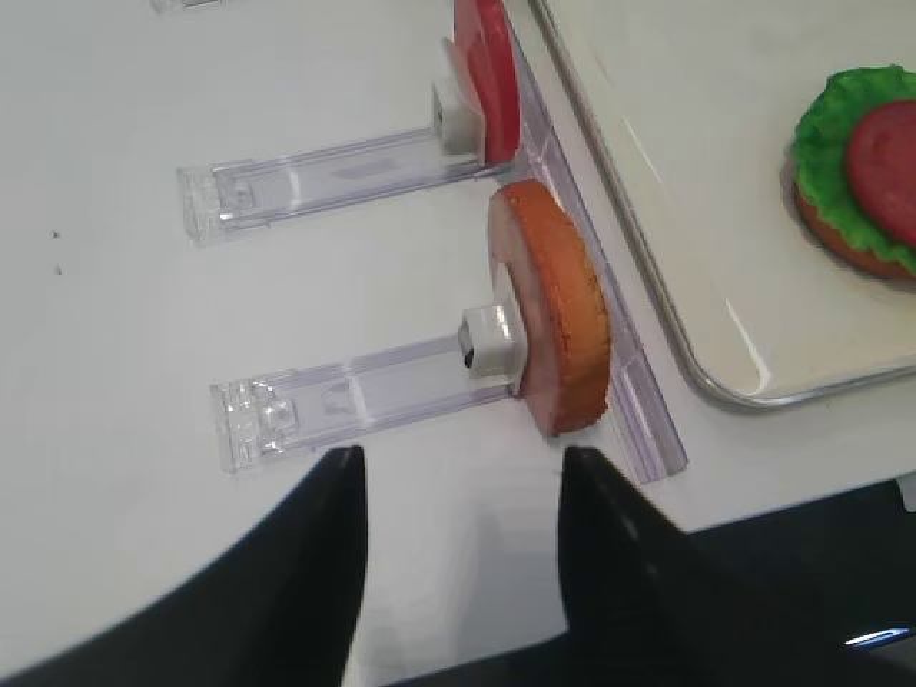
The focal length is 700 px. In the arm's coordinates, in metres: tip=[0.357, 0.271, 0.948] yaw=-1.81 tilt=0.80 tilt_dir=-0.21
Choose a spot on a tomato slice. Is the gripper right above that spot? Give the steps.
Tomato slice: pixel (882, 142)
Going straight down, the gripper lands at: (472, 562)
Error right in the picture: about 0.190 m
Error up in the picture: about 0.177 m
Picture right, in the arm's axes = (cos(yaw), sin(yaw)) = (cos(-1.81), sin(-1.81)) = (-0.237, -0.972)
Picture up, in the arm's axes = (-sin(yaw), cos(yaw)) = (0.972, -0.237)
Move = error right * picture right + error up * picture up = 0.190 * (-0.237, -0.972) + 0.177 * (0.972, -0.237) = (0.127, -0.227) m
Goal = tip + move = (0.357, 0.271) + (0.127, -0.227) = (0.484, 0.044) m
Distance to move = sqrt(0.127^2 + (-0.227)^2) = 0.260 m
Lined up (within 0.02 m)? 0.260 >= 0.02, so no
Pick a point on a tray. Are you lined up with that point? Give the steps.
Tray: pixel (692, 93)
Going straight down, the gripper lands at: (472, 562)
Error right in the picture: about 0.119 m
Error up in the picture: about 0.232 m
Picture right, in the arm's axes = (cos(yaw), sin(yaw)) = (cos(-1.81), sin(-1.81)) = (-0.237, -0.972)
Picture up, in the arm's axes = (-sin(yaw), cos(yaw)) = (0.972, -0.237)
Move = error right * picture right + error up * picture up = 0.119 * (-0.237, -0.972) + 0.232 * (0.972, -0.237) = (0.197, -0.171) m
Goal = tip + move = (0.357, 0.271) + (0.197, -0.171) = (0.554, 0.100) m
Distance to move = sqrt(0.197^2 + (-0.171)^2) = 0.261 m
Lined up (within 0.02 m)? 0.261 >= 0.02, so no
